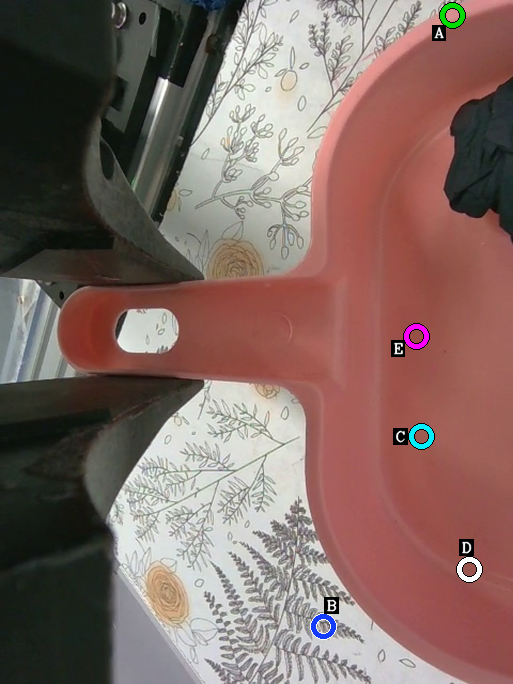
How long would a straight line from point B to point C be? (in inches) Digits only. 6.5
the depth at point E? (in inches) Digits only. 4.8
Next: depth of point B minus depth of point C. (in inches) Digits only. 4.5
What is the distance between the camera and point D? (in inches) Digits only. 4.4
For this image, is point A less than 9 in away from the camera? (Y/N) Y
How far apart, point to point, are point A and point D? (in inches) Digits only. 4.9
